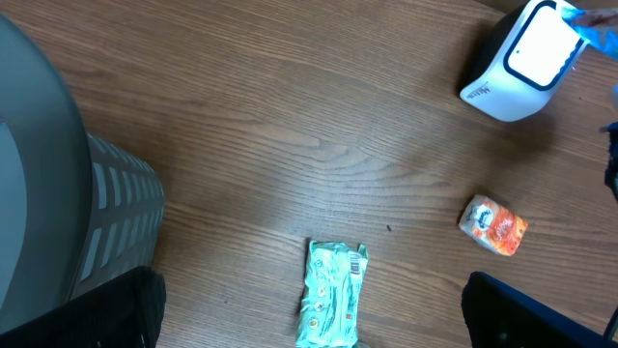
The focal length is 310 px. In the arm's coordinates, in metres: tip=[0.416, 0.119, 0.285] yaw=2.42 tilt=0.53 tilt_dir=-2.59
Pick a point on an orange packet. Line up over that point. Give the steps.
Orange packet: pixel (490, 222)
Where the gripper would land: (269, 213)
Gap right in the image ≈ 0.277 m
Gap up in the image ≈ -0.011 m
Image right, in the arm's axes = (cos(yaw), sin(yaw)) = (cos(2.42), sin(2.42)) = (-0.751, 0.661)
Image up, in the arm's axes = (-sin(yaw), cos(yaw)) = (-0.661, -0.751)
Move = gap right × image right + gap up × image up = 0.277 × (-0.751, 0.661) + (-0.011) × (-0.661, -0.751) = (-0.201, 0.191) m
Goal = tip + move = (0.416, 0.119) + (-0.201, 0.191) = (0.215, 0.310) m
Length of the move = √((-0.201)² + 0.191²) = 0.277 m
Lined up before moving (within 0.02 m)? 0.277 ≥ 0.02, so no
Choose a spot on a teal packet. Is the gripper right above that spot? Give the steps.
Teal packet: pixel (335, 262)
Where the gripper would land: (269, 213)
Gap right in the image ≈ 0.078 m
Gap up in the image ≈ -0.055 m
Image right, in the arm's axes = (cos(yaw), sin(yaw)) = (cos(2.42), sin(2.42)) = (-0.751, 0.661)
Image up, in the arm's axes = (-sin(yaw), cos(yaw)) = (-0.661, -0.751)
Move = gap right × image right + gap up × image up = 0.078 × (-0.751, 0.661) + (-0.055) × (-0.661, -0.751) = (-0.022, 0.093) m
Goal = tip + move = (0.416, 0.119) + (-0.022, 0.093) = (0.394, 0.212) m
Length of the move = √((-0.022)² + 0.093²) = 0.096 m
Lined up (within 0.02 m)? 0.096 ≥ 0.02, so no
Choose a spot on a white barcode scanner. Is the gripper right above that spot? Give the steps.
White barcode scanner: pixel (533, 48)
Where the gripper would land: (269, 213)
Gap right in the image ≈ 0.297 m
Gap up in the image ≈ 0.194 m
Image right, in the arm's axes = (cos(yaw), sin(yaw)) = (cos(2.42), sin(2.42)) = (-0.751, 0.661)
Image up, in the arm's axes = (-sin(yaw), cos(yaw)) = (-0.661, -0.751)
Move = gap right × image right + gap up × image up = 0.297 × (-0.751, 0.661) + 0.194 × (-0.661, -0.751) = (-0.351, 0.051) m
Goal = tip + move = (0.416, 0.119) + (-0.351, 0.051) = (0.065, 0.170) m
Length of the move = √((-0.351)² + 0.051²) = 0.355 m
Lined up (within 0.02 m)? 0.355 ≥ 0.02, so no
